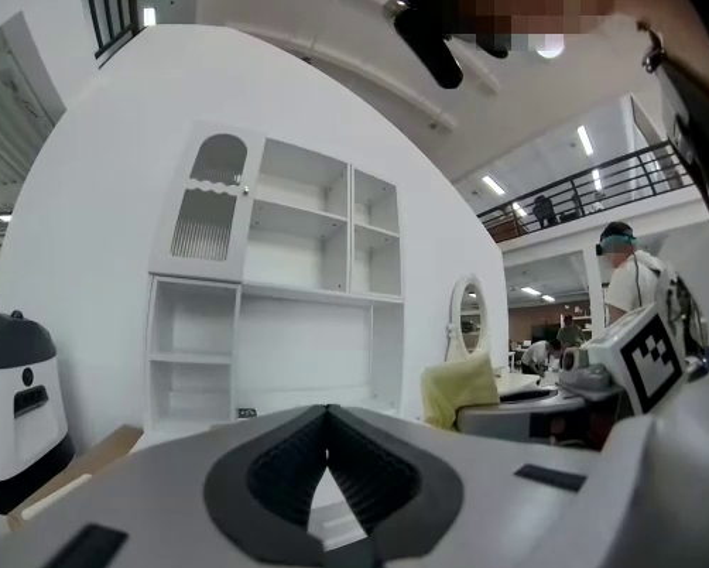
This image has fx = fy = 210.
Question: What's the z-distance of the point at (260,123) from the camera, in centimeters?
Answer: 103.1 centimeters

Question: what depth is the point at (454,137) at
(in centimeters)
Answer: 499.8 centimeters

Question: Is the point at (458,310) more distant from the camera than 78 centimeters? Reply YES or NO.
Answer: YES

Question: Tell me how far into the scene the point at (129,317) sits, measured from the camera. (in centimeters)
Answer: 55.9 centimeters

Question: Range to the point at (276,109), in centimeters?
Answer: 110.6 centimeters

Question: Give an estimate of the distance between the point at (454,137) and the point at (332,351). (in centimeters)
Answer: 643.7 centimeters

